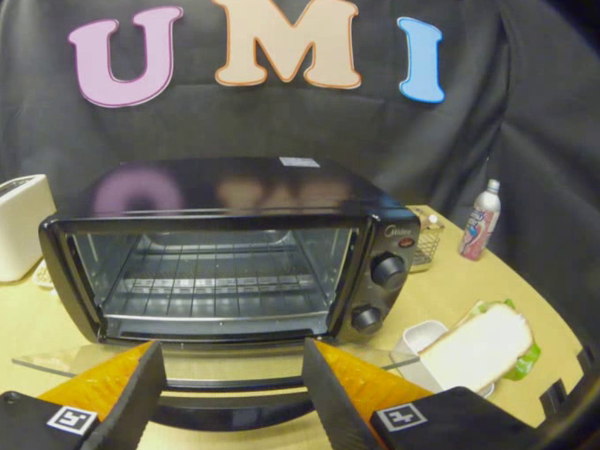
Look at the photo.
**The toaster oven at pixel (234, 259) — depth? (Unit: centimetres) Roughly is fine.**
39

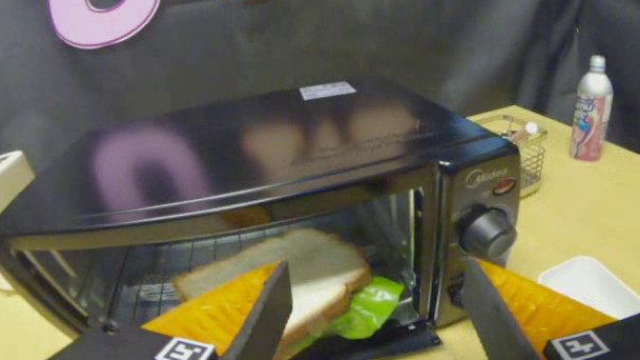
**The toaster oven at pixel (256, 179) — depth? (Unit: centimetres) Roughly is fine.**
16

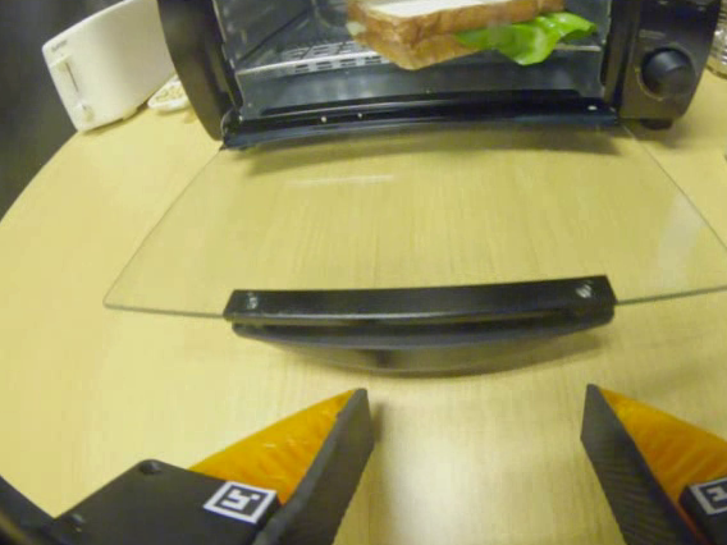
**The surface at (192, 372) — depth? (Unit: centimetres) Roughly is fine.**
20

